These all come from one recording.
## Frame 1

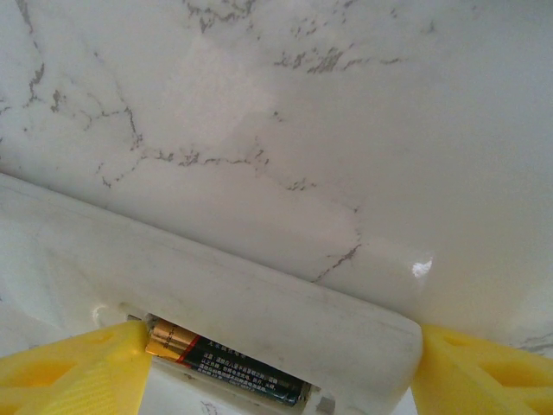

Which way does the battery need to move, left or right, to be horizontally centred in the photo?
Right
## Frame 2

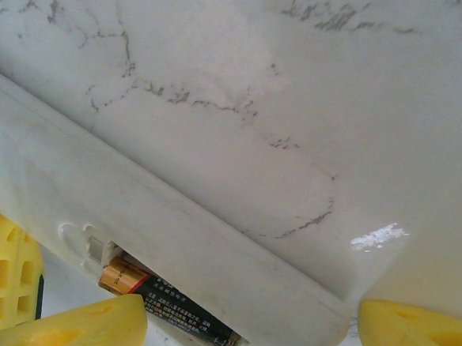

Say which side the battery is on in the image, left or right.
Left
